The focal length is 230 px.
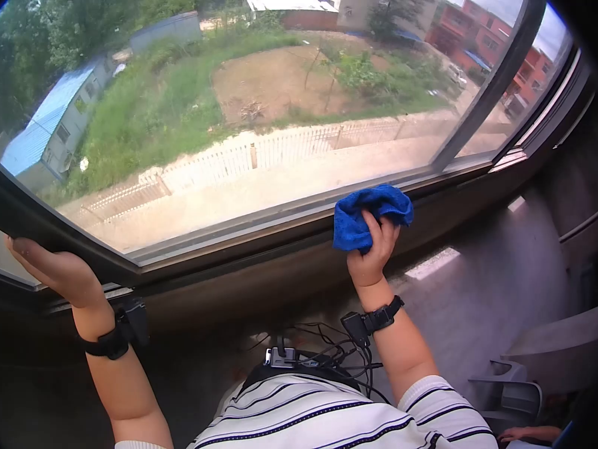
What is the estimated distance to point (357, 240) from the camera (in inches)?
12.45

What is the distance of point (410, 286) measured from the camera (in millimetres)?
1527

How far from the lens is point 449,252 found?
170.2cm

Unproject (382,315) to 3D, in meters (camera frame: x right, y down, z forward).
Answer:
(0.144, 0.152, 0.350)

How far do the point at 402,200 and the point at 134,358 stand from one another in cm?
44.2

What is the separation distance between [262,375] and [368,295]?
273 mm

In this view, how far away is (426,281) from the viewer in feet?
5.051

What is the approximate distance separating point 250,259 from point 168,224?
17.8cm

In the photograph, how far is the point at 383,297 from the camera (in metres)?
0.364

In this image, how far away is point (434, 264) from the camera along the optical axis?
1.610m

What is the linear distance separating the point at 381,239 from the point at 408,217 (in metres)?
0.104

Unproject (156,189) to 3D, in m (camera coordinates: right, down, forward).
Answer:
(-3.611, -0.917, 5.035)

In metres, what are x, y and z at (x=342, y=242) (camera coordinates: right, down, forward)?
(0.061, 0.025, 0.323)

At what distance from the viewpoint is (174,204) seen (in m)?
0.425

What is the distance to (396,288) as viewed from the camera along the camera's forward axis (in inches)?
60.17

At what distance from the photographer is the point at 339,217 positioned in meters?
0.323
